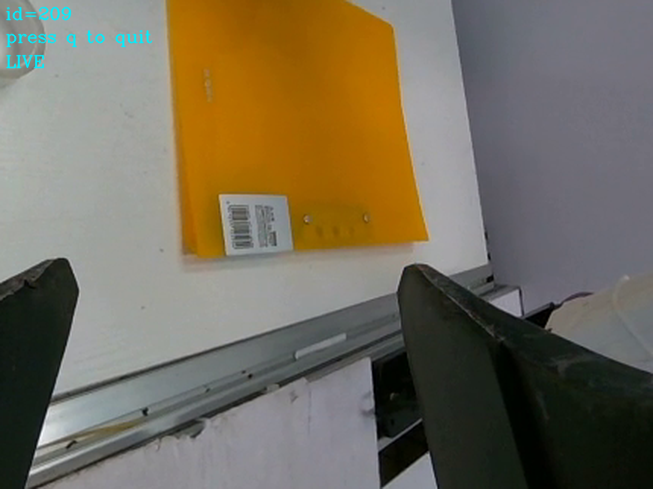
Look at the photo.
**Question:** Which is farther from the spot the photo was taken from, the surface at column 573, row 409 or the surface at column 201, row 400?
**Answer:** The surface at column 201, row 400

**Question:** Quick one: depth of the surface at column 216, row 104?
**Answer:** 41.5 cm

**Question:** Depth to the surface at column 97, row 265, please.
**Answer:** 33.2 cm

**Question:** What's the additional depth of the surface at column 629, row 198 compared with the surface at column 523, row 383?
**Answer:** 69.2 cm

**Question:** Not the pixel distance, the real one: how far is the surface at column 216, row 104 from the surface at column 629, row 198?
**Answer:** 57.9 cm

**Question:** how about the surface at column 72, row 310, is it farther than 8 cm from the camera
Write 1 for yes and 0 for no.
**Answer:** 1

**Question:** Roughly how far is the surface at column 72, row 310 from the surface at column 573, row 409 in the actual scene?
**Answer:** 11.8 cm

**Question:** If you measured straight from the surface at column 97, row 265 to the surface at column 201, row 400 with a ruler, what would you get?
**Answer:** 12.2 cm

